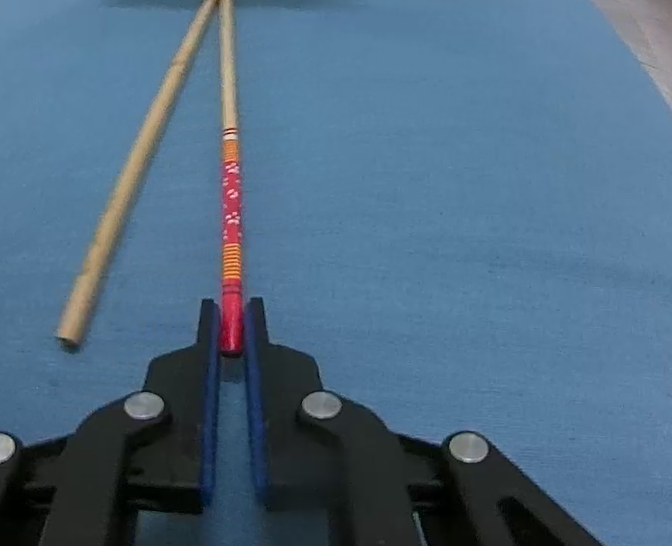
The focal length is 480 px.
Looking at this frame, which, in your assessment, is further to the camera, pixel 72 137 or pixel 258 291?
pixel 72 137

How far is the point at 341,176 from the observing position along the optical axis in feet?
0.569

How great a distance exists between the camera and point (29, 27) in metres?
0.231

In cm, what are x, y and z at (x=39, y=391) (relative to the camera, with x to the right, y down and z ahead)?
(-8.6, 4.0, 12.1)

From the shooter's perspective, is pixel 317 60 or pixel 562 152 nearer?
pixel 562 152

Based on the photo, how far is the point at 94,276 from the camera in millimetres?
138

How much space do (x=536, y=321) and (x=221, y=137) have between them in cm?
13.7

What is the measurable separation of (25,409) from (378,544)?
0.116m

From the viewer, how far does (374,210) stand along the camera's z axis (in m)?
0.166

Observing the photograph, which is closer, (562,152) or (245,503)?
(245,503)

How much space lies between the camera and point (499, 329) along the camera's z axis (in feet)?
0.473

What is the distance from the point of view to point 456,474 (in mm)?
68

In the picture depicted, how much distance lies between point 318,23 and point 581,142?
0.150 metres

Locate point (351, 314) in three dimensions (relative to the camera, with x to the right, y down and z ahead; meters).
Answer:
(0.005, 0.013, 0.144)

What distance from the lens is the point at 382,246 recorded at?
0.158 meters

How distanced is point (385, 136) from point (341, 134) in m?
0.018

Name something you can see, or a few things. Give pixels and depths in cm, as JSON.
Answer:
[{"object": "red-patterned stick", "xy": [231, 204], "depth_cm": 15.4}, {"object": "plain stick", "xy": [136, 165], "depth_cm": 16.5}]

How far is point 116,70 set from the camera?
0.203 metres
